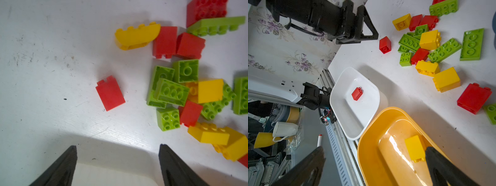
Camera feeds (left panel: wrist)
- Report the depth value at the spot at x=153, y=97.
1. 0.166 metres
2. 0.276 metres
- 1
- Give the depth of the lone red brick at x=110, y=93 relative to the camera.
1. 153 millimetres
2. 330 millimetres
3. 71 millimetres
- 1
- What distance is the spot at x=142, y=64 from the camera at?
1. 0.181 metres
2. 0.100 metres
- 1
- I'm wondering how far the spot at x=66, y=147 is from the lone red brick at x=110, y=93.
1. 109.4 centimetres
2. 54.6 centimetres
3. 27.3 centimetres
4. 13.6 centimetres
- 4
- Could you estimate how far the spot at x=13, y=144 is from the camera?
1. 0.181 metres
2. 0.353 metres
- 1
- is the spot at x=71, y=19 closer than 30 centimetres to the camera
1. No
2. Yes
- 2
